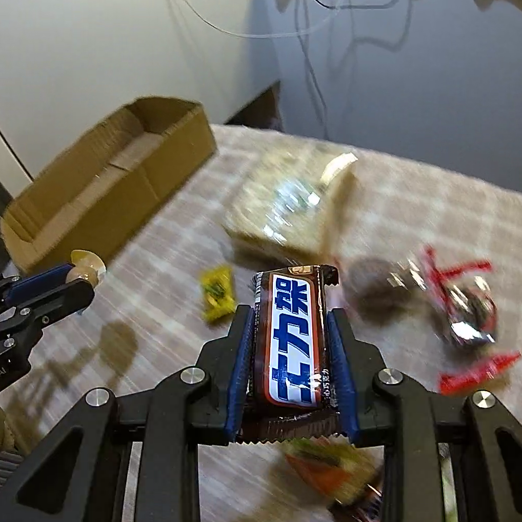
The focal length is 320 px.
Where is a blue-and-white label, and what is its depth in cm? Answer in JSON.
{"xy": [292, 348], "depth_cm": 10.1}
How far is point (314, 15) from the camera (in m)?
0.578
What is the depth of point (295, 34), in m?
0.641
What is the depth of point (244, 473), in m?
0.151
